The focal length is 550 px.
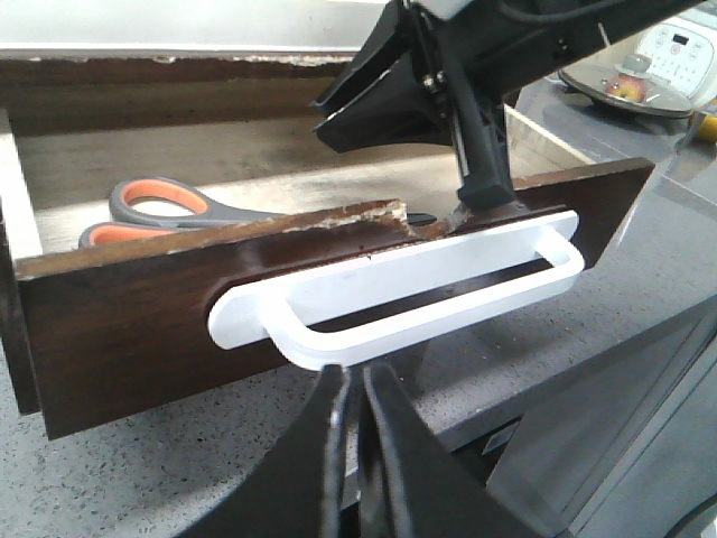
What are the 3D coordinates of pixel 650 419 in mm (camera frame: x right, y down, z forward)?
(427, 257, 813)

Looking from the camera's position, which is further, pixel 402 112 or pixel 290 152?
pixel 290 152

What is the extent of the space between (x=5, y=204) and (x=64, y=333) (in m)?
0.063

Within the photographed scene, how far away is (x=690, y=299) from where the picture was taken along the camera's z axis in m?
0.540

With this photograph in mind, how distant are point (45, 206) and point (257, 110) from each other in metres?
0.163

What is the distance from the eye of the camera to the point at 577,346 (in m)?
0.452

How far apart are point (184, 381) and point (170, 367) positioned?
0.43 inches

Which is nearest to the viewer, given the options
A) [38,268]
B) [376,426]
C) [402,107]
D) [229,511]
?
[229,511]

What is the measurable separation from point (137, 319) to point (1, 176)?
0.087m

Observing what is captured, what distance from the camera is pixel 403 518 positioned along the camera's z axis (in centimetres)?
6.1

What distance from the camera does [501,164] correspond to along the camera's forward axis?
23.7 cm

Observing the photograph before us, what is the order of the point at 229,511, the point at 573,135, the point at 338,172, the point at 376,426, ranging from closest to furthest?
the point at 229,511, the point at 376,426, the point at 338,172, the point at 573,135

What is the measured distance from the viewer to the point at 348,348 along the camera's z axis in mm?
197

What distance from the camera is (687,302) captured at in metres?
0.535

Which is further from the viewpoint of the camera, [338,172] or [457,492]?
[338,172]

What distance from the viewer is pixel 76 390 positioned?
188 millimetres

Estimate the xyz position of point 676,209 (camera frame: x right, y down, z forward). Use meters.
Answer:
(0.402, -0.045, 0.703)

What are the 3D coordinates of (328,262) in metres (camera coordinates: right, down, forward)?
(-0.012, 0.007, 0.217)

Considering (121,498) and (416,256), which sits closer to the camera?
(416,256)

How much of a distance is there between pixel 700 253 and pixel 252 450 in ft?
1.789

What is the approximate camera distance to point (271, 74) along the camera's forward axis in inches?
11.32

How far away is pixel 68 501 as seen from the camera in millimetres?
284

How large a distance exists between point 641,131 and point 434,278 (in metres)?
0.820
